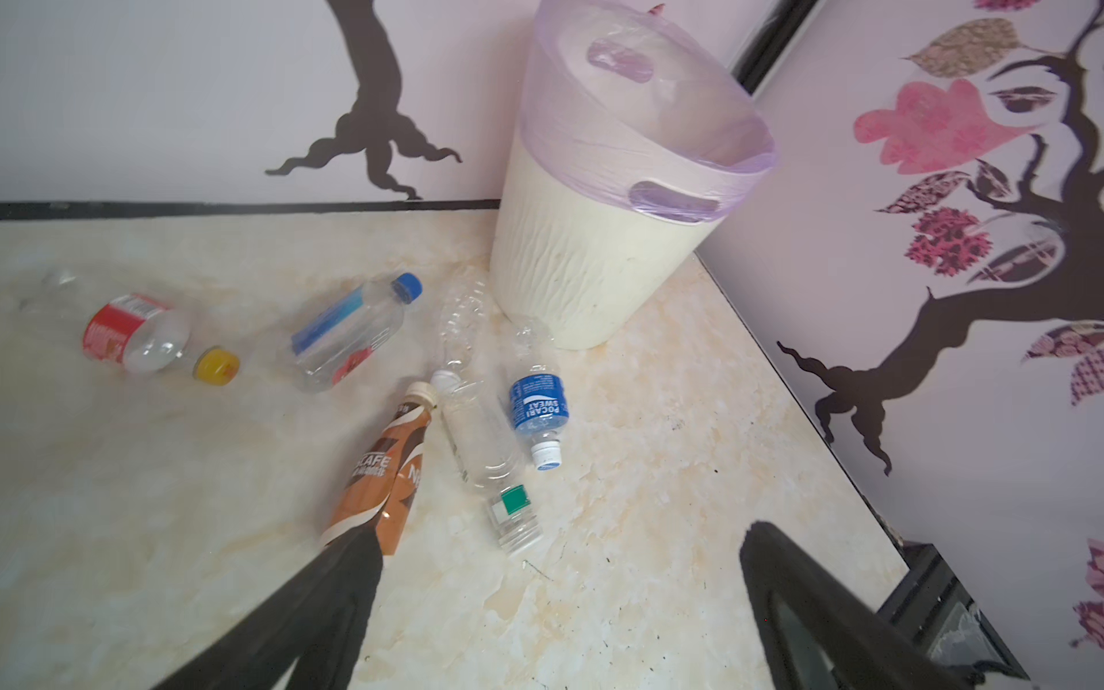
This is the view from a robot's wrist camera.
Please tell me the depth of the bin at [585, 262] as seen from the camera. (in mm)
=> 401 mm
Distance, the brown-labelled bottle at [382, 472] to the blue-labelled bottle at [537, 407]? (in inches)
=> 6.2 in
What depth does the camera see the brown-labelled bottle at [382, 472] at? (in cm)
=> 33.1 cm
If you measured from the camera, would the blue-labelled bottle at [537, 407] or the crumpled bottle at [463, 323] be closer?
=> the blue-labelled bottle
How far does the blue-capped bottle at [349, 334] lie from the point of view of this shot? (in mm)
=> 396 mm
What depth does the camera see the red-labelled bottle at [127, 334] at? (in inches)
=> 12.4 in
